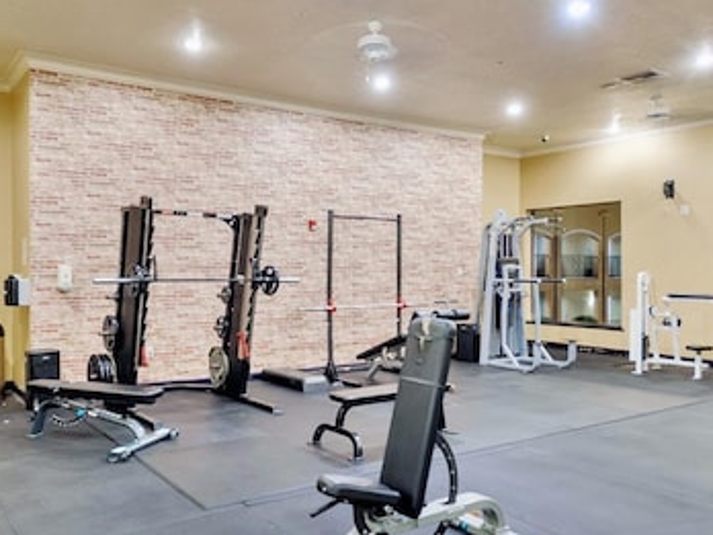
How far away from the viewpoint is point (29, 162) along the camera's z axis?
19.8 ft

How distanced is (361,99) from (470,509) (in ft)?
20.0

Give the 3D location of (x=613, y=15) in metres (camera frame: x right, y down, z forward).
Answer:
(2.08, -2.07, 5.85)

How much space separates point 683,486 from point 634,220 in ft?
23.0

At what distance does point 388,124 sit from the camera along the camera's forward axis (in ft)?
30.0

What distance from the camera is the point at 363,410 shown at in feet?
19.4

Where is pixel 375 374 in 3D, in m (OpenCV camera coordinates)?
(0.20, 1.26, 7.71)

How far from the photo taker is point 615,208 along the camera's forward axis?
10.7m

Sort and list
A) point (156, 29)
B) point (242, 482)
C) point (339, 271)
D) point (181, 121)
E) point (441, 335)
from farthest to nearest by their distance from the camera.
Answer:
point (339, 271) > point (181, 121) > point (156, 29) > point (242, 482) > point (441, 335)

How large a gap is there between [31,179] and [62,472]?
332cm

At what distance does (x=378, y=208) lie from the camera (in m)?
8.99

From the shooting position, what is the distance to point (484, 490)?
12.4 ft

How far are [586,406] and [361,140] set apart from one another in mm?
4460

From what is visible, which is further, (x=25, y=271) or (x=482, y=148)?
(x=482, y=148)

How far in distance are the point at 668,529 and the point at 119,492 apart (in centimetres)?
284

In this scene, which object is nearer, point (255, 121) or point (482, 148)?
point (255, 121)

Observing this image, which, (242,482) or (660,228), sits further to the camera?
(660,228)

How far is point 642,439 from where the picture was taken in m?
5.09

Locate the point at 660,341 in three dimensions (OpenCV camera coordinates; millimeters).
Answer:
(4273, 1078, 9936)

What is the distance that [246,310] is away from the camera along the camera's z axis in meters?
6.13

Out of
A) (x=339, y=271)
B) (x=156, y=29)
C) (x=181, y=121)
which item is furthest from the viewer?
(x=339, y=271)

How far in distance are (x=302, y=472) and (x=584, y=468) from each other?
1788 millimetres

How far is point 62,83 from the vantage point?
625 centimetres
